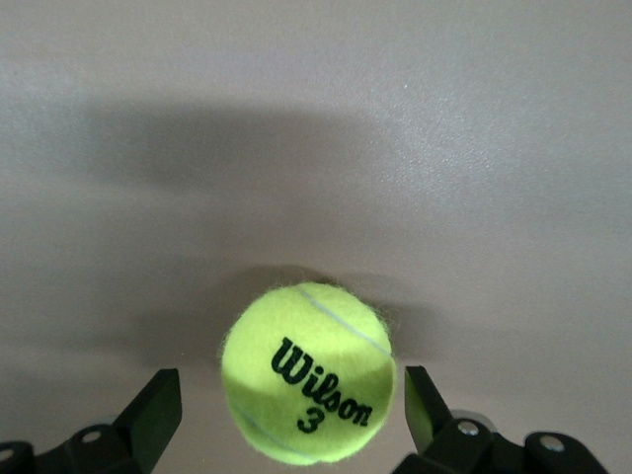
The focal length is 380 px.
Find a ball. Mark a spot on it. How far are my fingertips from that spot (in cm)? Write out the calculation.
Where the fingertips would meet: at (293, 377), depth: about 16.4 cm
Ball: at (308, 364), depth: about 12.8 cm
Ahead = object depth - fingertip depth = 12.8 - 16.4 = -3.6 cm
Right of the fingertips: about 0.8 cm
Down from the fingertips: about -1.7 cm
Total distance = sqrt(ahead^2 + right^2 + down^2) = sqrt((-3.6)^2 + 0.8^2 + (-1.7)^2) = 4.1 cm
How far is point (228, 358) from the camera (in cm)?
14.0
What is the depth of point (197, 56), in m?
0.160
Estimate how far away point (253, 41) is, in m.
0.159
